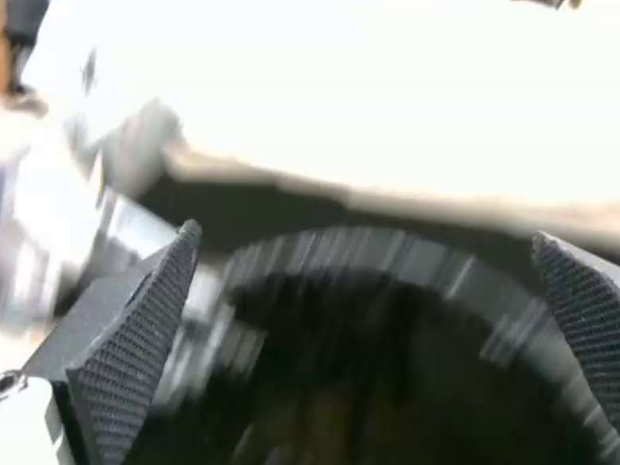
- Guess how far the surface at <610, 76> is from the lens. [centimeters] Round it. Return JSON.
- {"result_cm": 52}
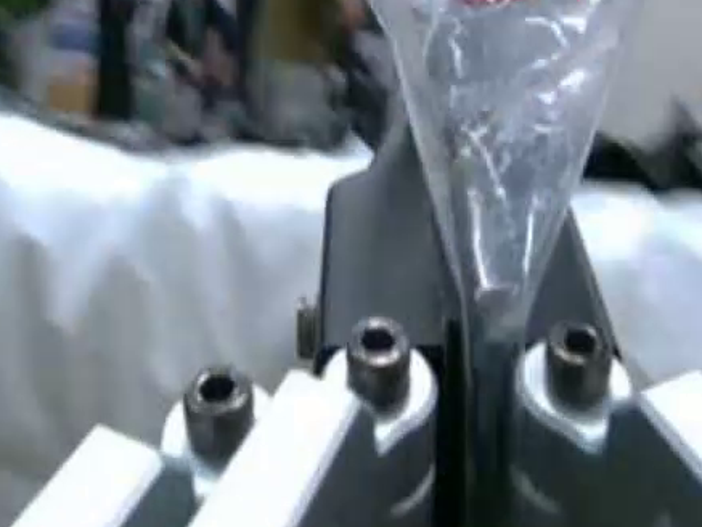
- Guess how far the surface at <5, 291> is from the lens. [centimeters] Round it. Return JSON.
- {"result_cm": 55}
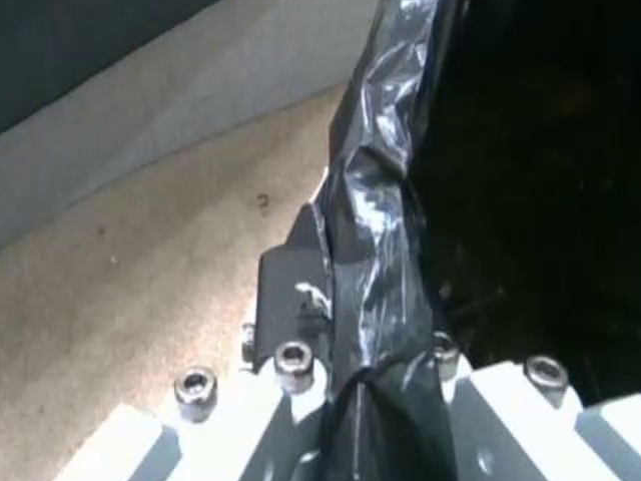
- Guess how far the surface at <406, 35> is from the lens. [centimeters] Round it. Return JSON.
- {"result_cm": 13}
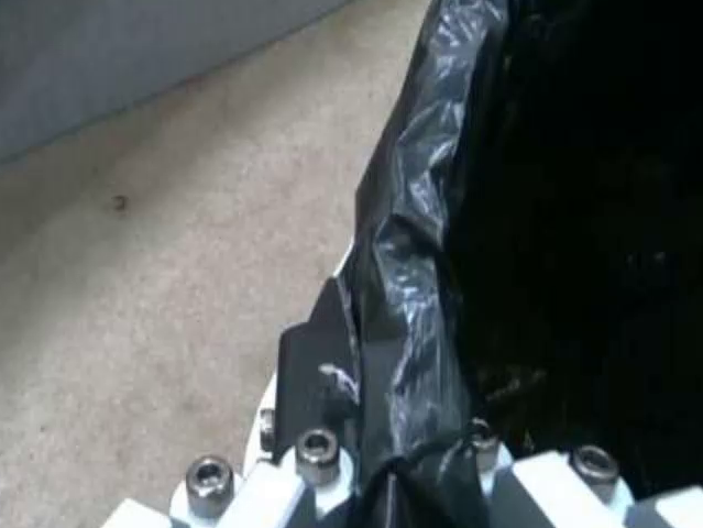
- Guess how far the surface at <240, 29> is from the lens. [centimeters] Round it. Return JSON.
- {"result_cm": 64}
